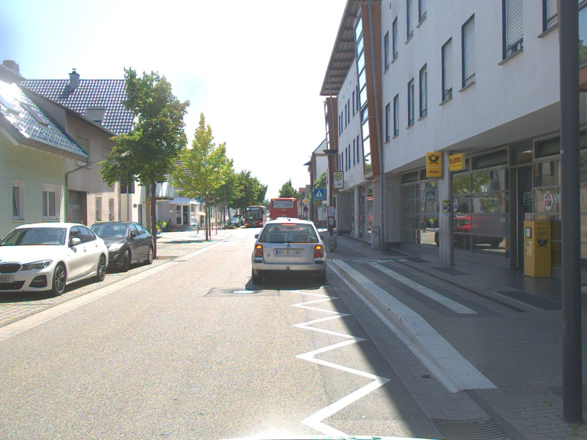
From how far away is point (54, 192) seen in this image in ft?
83.3

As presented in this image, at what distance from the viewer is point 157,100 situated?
77.1ft

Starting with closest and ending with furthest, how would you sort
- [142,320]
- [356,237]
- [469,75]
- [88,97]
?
1. [142,320]
2. [469,75]
3. [356,237]
4. [88,97]

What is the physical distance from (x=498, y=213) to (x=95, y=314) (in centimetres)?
1048

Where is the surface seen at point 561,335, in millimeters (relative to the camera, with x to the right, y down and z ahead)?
(3169, 1296, 6948)

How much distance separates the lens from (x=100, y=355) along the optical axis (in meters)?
6.71

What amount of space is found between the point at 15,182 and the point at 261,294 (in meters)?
13.7

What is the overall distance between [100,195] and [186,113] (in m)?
10.6

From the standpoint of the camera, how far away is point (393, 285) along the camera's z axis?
1185 centimetres

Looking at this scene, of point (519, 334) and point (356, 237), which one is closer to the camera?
point (519, 334)

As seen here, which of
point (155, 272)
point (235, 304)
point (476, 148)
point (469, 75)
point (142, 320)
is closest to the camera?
point (142, 320)

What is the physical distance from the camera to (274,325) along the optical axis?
8.47m

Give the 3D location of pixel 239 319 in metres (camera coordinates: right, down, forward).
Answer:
(-0.81, 1.42, 8.90)

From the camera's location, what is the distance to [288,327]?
27.2ft

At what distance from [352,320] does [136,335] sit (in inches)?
123

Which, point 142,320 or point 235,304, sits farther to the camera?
point 235,304

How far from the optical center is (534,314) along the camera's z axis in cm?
830

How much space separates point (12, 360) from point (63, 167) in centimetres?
2094

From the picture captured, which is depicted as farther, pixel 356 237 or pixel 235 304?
pixel 356 237

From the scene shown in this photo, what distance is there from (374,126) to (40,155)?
13575 mm

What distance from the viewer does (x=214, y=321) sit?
8.88 m

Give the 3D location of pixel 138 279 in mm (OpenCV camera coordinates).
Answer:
(-4131, 1517, 15902)

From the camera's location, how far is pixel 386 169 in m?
24.4
